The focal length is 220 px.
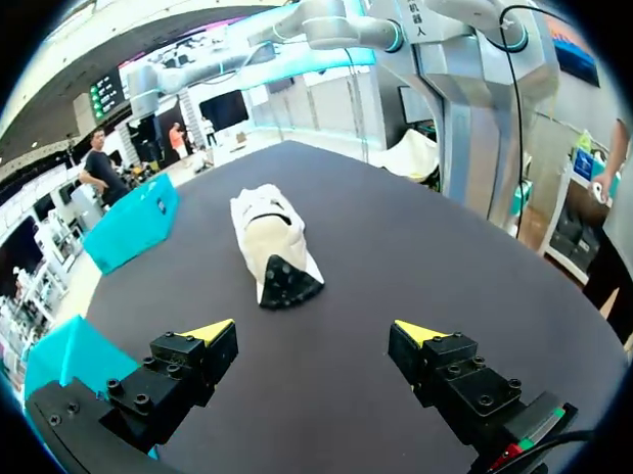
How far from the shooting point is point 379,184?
1.673ft

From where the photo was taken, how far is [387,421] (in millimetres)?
139

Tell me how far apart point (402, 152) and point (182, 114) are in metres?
7.157

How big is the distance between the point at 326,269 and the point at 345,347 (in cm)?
12.9

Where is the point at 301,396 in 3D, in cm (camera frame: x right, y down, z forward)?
(-1.5, 16.3, 17.6)

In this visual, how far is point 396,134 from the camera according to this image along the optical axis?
1.882 meters

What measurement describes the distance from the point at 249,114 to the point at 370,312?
7814 millimetres

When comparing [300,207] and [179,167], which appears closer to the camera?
[300,207]

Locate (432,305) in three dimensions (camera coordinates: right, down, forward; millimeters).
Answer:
(143, 85, 231)

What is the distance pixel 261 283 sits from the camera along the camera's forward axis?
0.854 feet

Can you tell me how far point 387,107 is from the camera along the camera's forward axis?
1.708 meters

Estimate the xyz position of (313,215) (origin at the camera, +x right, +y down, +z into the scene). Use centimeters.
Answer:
(-0.6, -4.6, 44.8)

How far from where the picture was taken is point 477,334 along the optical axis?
181mm

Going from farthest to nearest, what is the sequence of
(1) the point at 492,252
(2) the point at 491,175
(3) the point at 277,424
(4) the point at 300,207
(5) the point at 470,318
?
(2) the point at 491,175 → (4) the point at 300,207 → (1) the point at 492,252 → (5) the point at 470,318 → (3) the point at 277,424

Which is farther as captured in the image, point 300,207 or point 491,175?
point 491,175

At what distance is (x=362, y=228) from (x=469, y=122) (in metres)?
0.518

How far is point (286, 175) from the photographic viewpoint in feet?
2.220

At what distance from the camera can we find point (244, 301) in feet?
0.965

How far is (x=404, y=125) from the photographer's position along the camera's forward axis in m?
1.819

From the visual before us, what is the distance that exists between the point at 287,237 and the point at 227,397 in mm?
201

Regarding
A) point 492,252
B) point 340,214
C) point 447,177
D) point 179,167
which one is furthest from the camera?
point 179,167

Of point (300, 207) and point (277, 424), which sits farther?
point (300, 207)

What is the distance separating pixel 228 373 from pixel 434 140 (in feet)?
7.138
